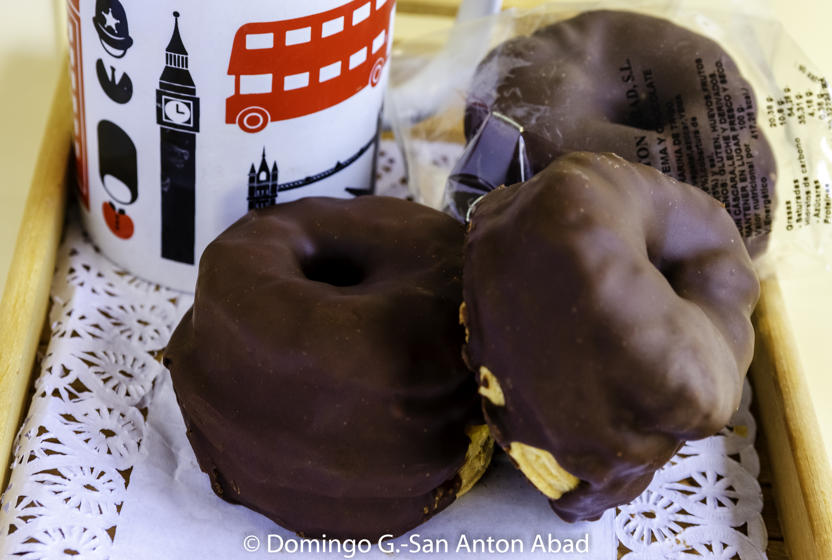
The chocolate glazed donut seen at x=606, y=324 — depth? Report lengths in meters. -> 0.273 meters
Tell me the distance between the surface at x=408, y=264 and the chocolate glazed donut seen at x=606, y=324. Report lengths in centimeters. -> 6.6 centimeters
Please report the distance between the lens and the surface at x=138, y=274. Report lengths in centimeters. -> 38.7 centimeters
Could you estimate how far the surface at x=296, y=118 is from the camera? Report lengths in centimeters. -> 34.9 centimeters
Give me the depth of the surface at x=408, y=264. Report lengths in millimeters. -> 321 millimeters
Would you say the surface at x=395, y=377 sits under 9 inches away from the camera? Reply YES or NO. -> NO
